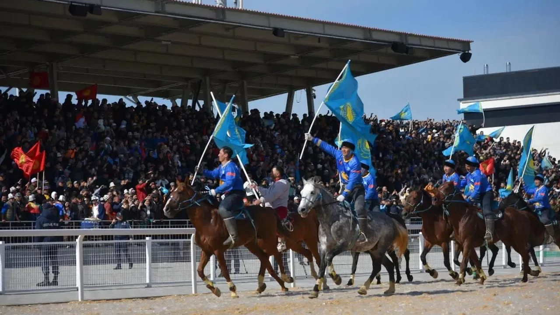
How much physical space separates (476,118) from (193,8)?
35.7 meters

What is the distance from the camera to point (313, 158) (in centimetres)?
3259

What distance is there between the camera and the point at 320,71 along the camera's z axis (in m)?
39.1

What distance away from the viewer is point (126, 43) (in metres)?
29.6

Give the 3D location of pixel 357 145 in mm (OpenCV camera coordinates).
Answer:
(2067, -309, 22141)

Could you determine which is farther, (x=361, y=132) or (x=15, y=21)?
(x=15, y=21)

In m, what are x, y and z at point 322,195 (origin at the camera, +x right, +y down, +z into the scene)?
(0.68, 0.60, 13.29)

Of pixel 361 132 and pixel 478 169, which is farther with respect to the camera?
pixel 361 132

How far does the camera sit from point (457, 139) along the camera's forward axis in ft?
98.9

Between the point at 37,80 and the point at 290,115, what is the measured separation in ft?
42.1

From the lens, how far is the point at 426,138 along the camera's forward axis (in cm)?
4122

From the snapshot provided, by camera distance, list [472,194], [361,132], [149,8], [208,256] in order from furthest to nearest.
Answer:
[149,8] → [361,132] → [472,194] → [208,256]

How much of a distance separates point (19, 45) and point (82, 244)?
17.5m

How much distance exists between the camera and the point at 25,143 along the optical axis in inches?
880

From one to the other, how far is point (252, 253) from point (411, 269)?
246 inches

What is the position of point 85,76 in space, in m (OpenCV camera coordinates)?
(-8.68, -3.62, 37.12)

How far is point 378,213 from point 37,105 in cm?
1474

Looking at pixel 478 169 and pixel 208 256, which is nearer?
pixel 208 256

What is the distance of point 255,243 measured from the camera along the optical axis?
14289 mm

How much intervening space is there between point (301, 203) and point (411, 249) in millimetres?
7565

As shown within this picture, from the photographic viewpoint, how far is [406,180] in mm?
34406

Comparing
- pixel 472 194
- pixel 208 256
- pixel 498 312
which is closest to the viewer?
pixel 498 312

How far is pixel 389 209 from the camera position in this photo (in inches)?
939
